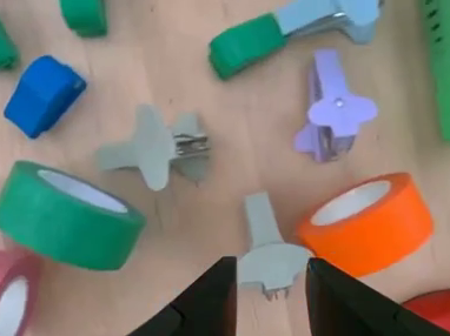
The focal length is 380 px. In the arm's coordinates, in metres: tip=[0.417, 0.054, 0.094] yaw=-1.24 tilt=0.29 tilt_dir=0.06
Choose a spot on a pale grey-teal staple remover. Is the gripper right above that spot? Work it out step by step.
Pale grey-teal staple remover: pixel (268, 254)
Going straight down, the gripper lands at: (248, 235)
Offset right in the image: about 0.009 m
Offset up in the image: about -0.007 m
Image right, in the arm's axes = (cos(yaw), sin(yaw)) = (cos(-1.24), sin(-1.24)) = (0.325, -0.946)
Image up, in the arm's axes = (-sin(yaw), cos(yaw)) = (0.946, 0.325)
Move = offset right * image right + offset up * image up = 0.009 * (0.325, -0.946) + (-0.007) * (0.946, 0.325) = (-0.004, -0.011) m
Goal = tip + move = (0.417, 0.054) + (-0.004, -0.011) = (0.413, 0.043) m
Length of the move = sqrt((-0.004)^2 + (-0.011)^2) = 0.012 m
Lined up (within 0.02 m)? 0.012 < 0.02, so yes
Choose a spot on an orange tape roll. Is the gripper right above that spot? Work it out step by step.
Orange tape roll: pixel (367, 223)
Going straight down, the gripper lands at: (248, 235)
Offset right in the image: about 0.048 m
Offset up in the image: about 0.009 m
Image right, in the arm's axes = (cos(yaw), sin(yaw)) = (cos(-1.24), sin(-1.24)) = (0.325, -0.946)
Image up, in the arm's axes = (-sin(yaw), cos(yaw)) = (0.946, 0.325)
Move = offset right * image right + offset up * image up = 0.048 * (0.325, -0.946) + 0.009 * (0.946, 0.325) = (0.024, -0.042) m
Goal = tip + move = (0.417, 0.054) + (0.024, -0.042) = (0.441, 0.012) m
Length of the move = sqrt(0.024^2 + (-0.042)^2) = 0.048 m
Lined up (within 0.02 m)? 0.048 >= 0.02, so no
